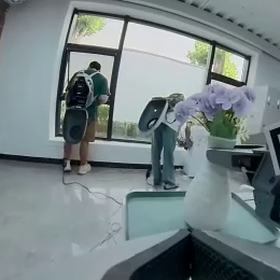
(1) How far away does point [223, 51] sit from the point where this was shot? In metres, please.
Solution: 2.767
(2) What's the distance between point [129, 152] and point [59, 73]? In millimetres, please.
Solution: 1717
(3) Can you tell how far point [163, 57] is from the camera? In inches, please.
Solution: 107.4
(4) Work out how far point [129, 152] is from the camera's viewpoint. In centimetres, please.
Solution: 271.0
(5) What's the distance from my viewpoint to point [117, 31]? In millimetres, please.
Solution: 2588
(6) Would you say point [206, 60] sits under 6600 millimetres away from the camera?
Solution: yep
